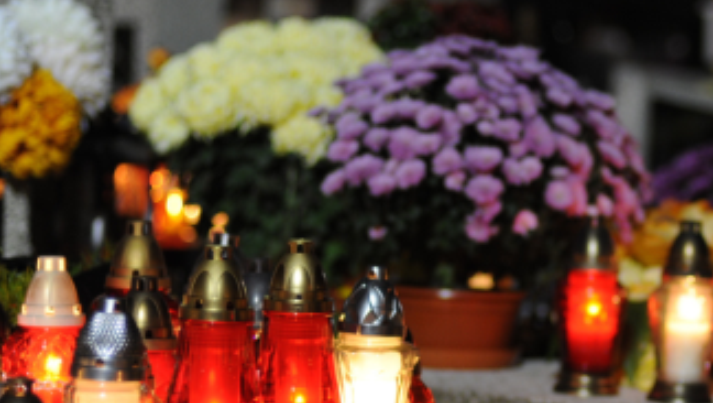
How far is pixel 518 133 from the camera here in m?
5.33

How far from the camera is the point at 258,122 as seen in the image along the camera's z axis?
5877mm

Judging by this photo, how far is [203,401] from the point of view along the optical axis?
10.8 ft

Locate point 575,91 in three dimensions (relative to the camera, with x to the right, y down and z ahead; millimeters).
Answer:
(749, -378, 5567)

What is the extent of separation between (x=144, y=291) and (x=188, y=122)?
2699mm

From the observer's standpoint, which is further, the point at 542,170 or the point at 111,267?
the point at 542,170

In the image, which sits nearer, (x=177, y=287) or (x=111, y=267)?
(x=111, y=267)

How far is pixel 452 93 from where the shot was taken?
5.43 meters

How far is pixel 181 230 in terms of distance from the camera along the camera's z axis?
6.32 meters

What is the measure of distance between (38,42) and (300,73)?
96cm

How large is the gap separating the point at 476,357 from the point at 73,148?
1.82 metres

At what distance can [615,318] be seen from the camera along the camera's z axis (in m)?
4.93

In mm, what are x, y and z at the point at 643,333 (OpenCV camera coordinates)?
(947, 436, 5327)

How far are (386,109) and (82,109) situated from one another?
1421 millimetres

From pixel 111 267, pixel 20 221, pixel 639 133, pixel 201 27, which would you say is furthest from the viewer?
pixel 201 27

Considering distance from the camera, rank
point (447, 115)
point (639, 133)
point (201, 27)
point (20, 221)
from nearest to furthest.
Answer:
point (447, 115), point (20, 221), point (639, 133), point (201, 27)

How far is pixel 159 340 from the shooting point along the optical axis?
10.9 feet

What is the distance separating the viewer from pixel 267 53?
20.1 feet

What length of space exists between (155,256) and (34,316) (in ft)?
1.93

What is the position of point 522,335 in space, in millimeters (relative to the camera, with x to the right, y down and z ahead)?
(605, 490, 5928)

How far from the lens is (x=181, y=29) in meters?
18.6

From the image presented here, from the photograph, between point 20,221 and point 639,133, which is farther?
point 639,133

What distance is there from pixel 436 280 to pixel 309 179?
68 centimetres
